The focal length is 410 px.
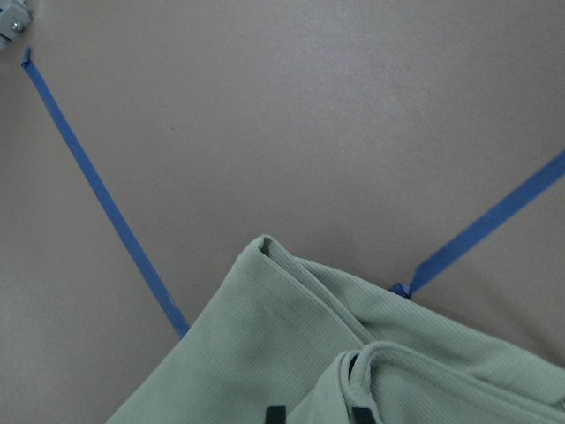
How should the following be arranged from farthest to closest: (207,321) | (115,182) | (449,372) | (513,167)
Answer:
(115,182), (207,321), (513,167), (449,372)

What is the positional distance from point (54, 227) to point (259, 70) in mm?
198

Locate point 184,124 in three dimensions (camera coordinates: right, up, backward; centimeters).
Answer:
(-7.2, 6.3, -29.6)

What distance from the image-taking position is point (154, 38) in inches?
12.66

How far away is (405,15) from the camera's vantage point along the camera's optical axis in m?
0.26

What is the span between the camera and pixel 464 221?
0.731 ft

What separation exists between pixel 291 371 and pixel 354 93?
174mm

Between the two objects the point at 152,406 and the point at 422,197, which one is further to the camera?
the point at 152,406

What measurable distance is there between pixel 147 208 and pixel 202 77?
0.341 feet

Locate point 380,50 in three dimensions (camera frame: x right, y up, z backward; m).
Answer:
(0.062, 0.102, -0.261)

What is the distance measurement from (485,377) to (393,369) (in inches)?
1.77

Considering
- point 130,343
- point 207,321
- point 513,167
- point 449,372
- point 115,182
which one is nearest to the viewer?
point 449,372

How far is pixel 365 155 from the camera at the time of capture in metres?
0.25

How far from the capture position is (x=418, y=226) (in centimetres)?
22.9

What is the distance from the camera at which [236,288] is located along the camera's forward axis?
23.8 cm

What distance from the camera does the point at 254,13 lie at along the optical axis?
11.68 inches

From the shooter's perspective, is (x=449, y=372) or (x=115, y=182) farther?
(x=115, y=182)

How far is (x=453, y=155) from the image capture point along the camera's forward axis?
0.763 feet

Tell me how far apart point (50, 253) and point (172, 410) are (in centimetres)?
15.4

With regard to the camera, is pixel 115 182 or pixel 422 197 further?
pixel 115 182

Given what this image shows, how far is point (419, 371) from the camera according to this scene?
20.2 centimetres

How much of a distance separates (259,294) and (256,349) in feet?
0.11

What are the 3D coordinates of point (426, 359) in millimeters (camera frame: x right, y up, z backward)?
(71, -74, -202)
